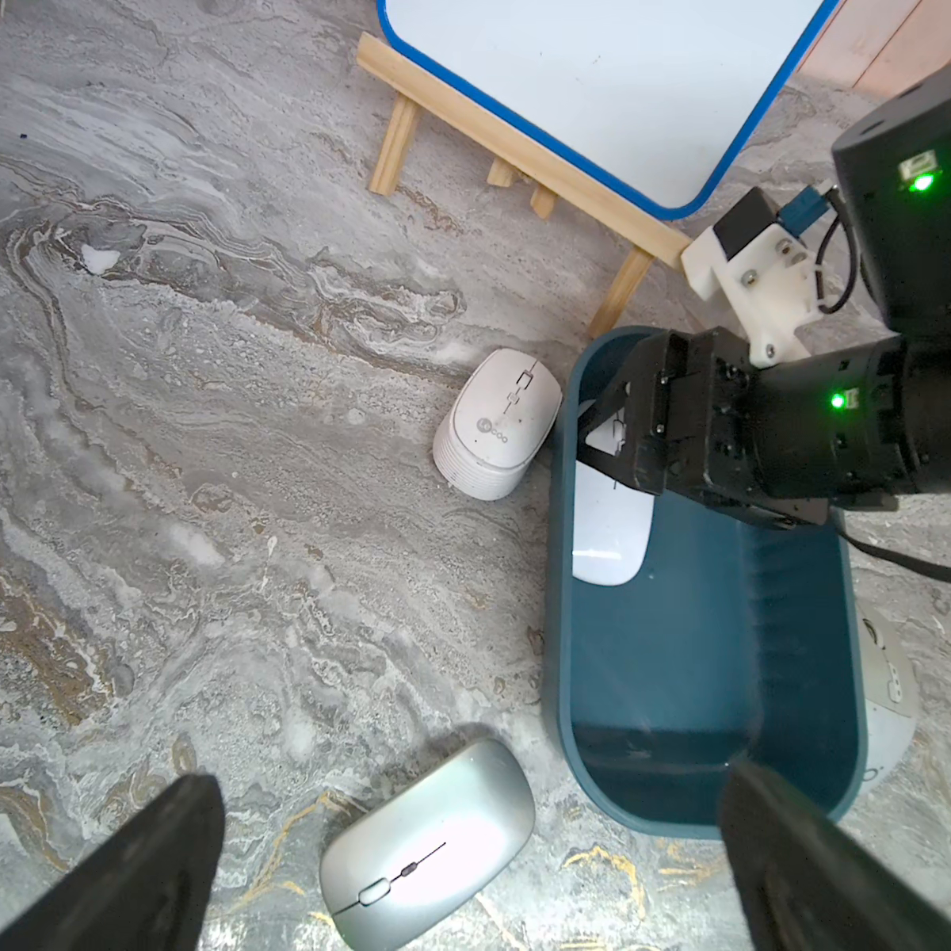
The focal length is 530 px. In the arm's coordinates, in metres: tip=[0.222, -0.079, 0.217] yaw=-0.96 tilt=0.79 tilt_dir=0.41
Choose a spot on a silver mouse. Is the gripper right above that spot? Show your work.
Silver mouse: at (409, 863)
Where the gripper would land: (402, 700)
Gap right in the image ≈ 0.005 m
Gap up in the image ≈ -0.068 m
Image right, in the arm's axes = (cos(yaw), sin(yaw)) = (cos(-0.96), sin(-0.96)) = (0.574, -0.819)
Image up, in the arm's axes = (-sin(yaw), cos(yaw)) = (0.819, 0.574)
Move = gap right × image right + gap up × image up = 0.005 × (0.574, -0.819) + (-0.068) × (0.819, 0.574) = (-0.053, -0.043) m
Target = tip + move = (0.222, -0.079) + (-0.053, -0.043) = (0.169, -0.122) m
Length of the move = √((-0.053)² + (-0.043)²) = 0.068 m
Lined up (within 0.02 m)? 0.068 ≥ 0.02, so no
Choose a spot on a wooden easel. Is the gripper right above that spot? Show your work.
Wooden easel: at (525, 160)
Where the gripper would land: (402, 700)
Gap right in the image ≈ 0.052 m
Gap up in the image ≈ 0.264 m
Image right, in the arm's axes = (cos(yaw), sin(yaw)) = (cos(-0.96), sin(-0.96)) = (0.574, -0.819)
Image up, in the arm's axes = (-sin(yaw), cos(yaw)) = (0.819, 0.574)
Move = gap right × image right + gap up × image up = 0.052 × (0.574, -0.819) + 0.264 × (0.819, 0.574) = (0.246, 0.109) m
Target = tip + move = (0.222, -0.079) + (0.246, 0.109) = (0.468, 0.030) m
Length of the move = √(0.246² + 0.109²) = 0.269 m
Lined up (within 0.02 m)? 0.269 ≥ 0.02, so no
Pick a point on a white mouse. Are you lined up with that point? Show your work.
White mouse: at (494, 430)
Where the gripper would land: (402, 700)
Gap right in the image ≈ 0.045 m
Gap up in the image ≈ 0.136 m
Image right, in the arm's axes = (cos(yaw), sin(yaw)) = (cos(-0.96), sin(-0.96)) = (0.574, -0.819)
Image up, in the arm's axes = (-sin(yaw), cos(yaw)) = (0.819, 0.574)
Move = gap right × image right + gap up × image up = 0.045 × (0.574, -0.819) + 0.136 × (0.819, 0.574) = (0.137, 0.041) m
Target = tip + move = (0.222, -0.079) + (0.137, 0.041) = (0.359, -0.038) m
Length of the move = √(0.137² + 0.041²) = 0.143 m
Lined up (within 0.02 m)? 0.143 ≥ 0.02, so no
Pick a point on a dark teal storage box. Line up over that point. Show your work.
Dark teal storage box: at (704, 662)
Where the gripper would land: (402, 700)
Gap right in the image ≈ 0.180 m
Gap up in the image ≈ 0.017 m
Image right, in the arm's axes = (cos(yaw), sin(yaw)) = (cos(-0.96), sin(-0.96)) = (0.574, -0.819)
Image up, in the arm's axes = (-sin(yaw), cos(yaw)) = (0.819, 0.574)
Move = gap right × image right + gap up × image up = 0.180 × (0.574, -0.819) + 0.017 × (0.819, 0.574) = (0.117, -0.138) m
Target = tip + move = (0.222, -0.079) + (0.117, -0.138) = (0.339, -0.217) m
Length of the move = √(0.117² + (-0.138)²) = 0.181 m
Lined up before the move (within 0.02 m)? 0.181 ≥ 0.02, so no
